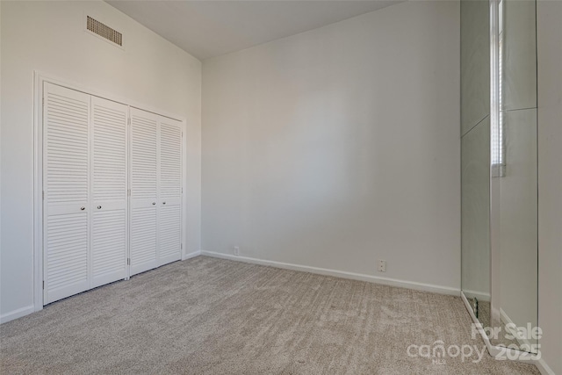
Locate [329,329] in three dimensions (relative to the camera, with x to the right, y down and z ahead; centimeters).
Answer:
(39, 115, 206)

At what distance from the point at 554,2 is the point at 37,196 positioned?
164 inches

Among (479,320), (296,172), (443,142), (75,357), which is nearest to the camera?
(75,357)

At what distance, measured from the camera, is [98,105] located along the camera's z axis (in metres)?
2.86

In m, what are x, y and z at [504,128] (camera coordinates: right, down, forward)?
(1.59, -0.42, 1.82)

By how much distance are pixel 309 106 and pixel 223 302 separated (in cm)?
256

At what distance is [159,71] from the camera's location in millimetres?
3586

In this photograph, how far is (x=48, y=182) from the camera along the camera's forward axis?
2451 mm

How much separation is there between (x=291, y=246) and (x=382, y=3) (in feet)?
10.3

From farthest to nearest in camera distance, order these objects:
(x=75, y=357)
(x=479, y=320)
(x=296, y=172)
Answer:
1. (x=296, y=172)
2. (x=479, y=320)
3. (x=75, y=357)

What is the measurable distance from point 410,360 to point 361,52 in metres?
3.13

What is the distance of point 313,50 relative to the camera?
339cm

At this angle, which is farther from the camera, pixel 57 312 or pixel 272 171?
pixel 272 171

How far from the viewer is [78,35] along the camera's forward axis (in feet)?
8.76

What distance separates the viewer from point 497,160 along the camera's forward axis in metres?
1.81

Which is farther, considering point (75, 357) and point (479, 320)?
point (479, 320)

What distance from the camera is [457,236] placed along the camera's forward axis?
2.67m

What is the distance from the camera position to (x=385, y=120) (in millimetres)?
2975

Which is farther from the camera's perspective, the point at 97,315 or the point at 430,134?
the point at 430,134

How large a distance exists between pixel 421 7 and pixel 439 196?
2.07 m

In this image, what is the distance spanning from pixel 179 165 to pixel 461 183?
368 cm

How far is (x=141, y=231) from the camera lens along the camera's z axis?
3373 mm

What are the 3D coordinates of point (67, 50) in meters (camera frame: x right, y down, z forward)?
(-2.16, -1.38, 2.58)
